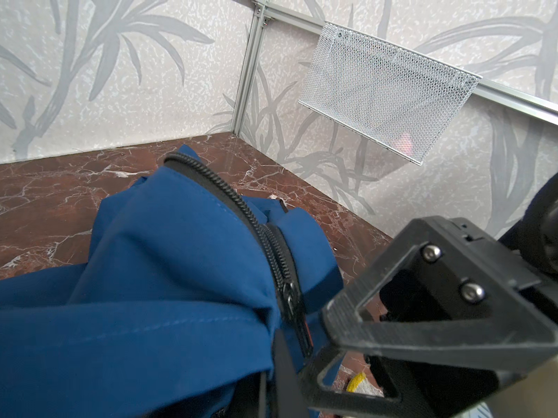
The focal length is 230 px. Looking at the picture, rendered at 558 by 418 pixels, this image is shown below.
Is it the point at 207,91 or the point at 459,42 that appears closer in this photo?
the point at 459,42

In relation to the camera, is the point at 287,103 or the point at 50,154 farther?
the point at 287,103

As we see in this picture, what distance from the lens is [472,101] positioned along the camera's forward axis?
55.3 cm

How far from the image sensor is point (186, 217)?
0.085 metres

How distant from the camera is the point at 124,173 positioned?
1.582 ft

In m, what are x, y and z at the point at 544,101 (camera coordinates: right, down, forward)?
(0.516, -0.195, 0.479)

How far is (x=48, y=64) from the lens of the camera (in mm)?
407

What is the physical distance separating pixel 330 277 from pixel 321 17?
0.756 meters

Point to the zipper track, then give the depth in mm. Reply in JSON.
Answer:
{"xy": [250, 213], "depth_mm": 98}

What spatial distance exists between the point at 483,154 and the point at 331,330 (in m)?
0.682

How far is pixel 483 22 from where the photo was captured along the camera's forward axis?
507mm

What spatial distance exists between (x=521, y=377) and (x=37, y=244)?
0.486m

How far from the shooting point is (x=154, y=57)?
1.809ft

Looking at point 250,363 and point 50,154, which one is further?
point 50,154

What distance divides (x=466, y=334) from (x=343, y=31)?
69.0cm

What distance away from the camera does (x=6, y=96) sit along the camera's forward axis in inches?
15.03

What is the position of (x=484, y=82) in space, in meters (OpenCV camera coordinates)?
(0.435, -0.252, 0.517)

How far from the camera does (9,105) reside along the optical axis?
0.391 metres
